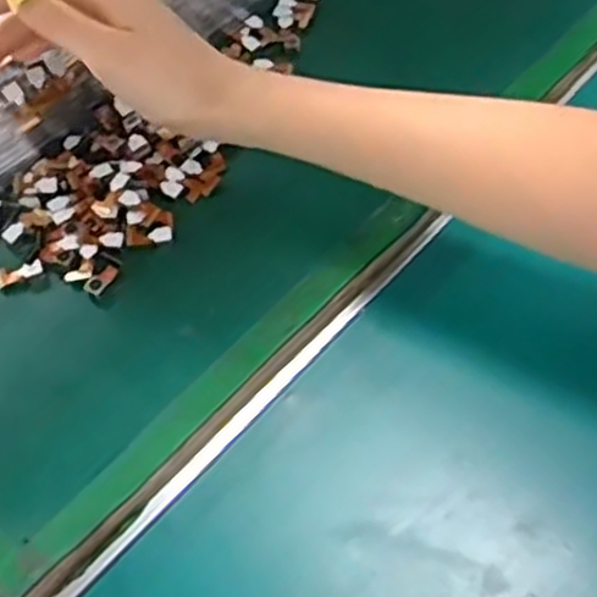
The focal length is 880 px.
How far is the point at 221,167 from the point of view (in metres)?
0.45

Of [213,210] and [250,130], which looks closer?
[250,130]

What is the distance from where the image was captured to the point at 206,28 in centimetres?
50.2

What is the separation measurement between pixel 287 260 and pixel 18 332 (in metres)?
0.13

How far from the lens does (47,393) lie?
0.38 metres

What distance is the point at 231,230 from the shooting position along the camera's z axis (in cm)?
42.9

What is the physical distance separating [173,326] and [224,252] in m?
0.05

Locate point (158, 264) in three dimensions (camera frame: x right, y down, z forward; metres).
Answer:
(-0.067, -0.017, 0.414)

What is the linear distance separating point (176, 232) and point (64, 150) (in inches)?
3.21

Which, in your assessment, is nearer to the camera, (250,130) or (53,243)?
(250,130)

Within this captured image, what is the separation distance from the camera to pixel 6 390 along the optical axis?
0.38 m

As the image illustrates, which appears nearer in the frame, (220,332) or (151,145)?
(220,332)

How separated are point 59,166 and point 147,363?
0.412ft

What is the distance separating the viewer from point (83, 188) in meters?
0.44

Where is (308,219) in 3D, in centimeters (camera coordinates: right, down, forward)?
(0.5, -4.0, 43.4)

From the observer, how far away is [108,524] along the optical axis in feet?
1.17

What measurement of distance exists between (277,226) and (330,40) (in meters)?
0.15

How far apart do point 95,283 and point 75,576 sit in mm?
129

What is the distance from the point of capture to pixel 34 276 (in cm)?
41.5

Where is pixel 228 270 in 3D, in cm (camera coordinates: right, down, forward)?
(-3.3, -1.4, 41.5)

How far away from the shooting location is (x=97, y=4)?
1.209 ft
